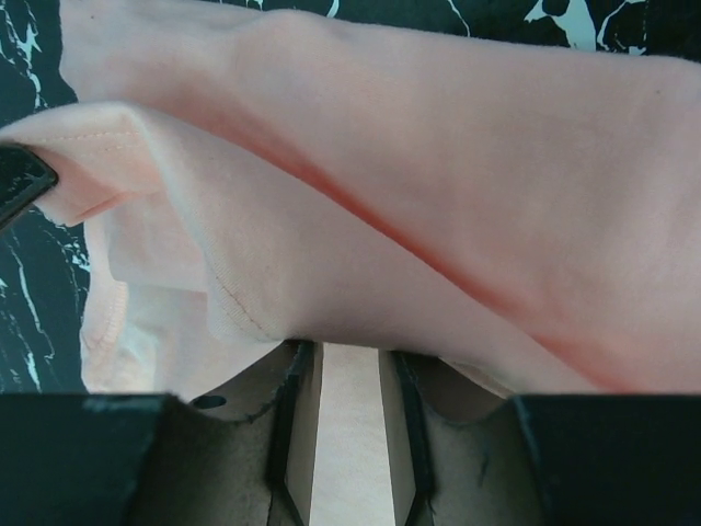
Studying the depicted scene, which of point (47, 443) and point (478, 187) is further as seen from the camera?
point (478, 187)

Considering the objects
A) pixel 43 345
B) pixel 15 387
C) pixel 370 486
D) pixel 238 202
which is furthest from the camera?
pixel 15 387

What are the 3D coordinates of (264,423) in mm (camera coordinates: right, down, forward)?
(-13, 22, 60)

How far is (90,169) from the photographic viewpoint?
130 mm

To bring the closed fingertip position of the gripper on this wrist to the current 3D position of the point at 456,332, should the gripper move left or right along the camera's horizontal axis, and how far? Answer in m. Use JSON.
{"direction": "right", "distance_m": 0.028}

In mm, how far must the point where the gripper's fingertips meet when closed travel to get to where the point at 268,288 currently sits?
43

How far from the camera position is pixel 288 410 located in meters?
0.077

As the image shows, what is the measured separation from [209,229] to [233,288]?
0.66 inches

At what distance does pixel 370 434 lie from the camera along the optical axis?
0.563 ft

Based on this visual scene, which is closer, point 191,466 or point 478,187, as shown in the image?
point 191,466

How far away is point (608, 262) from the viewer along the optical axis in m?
0.111

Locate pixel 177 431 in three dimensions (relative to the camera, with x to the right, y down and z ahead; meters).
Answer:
(-0.016, 0.015, 0.038)

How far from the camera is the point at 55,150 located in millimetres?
124

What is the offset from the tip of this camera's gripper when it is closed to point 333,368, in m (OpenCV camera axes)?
(-0.007, 0.021, 0.023)

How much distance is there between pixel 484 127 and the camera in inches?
4.56

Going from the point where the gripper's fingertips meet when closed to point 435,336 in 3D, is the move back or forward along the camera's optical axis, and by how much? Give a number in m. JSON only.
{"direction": "back", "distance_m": 0.037}

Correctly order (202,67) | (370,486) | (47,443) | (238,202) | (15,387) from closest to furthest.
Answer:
(47,443), (238,202), (202,67), (370,486), (15,387)

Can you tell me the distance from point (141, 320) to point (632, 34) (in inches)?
9.25

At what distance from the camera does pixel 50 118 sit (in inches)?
4.75

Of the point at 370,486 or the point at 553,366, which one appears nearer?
the point at 553,366

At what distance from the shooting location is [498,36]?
11.5 centimetres

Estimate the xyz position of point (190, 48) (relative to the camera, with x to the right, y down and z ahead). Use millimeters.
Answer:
(-54, -72, 139)

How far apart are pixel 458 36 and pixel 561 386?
0.323 ft

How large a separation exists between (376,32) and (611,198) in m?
0.079

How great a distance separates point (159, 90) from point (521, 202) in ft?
0.411

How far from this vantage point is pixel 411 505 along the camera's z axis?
0.074m
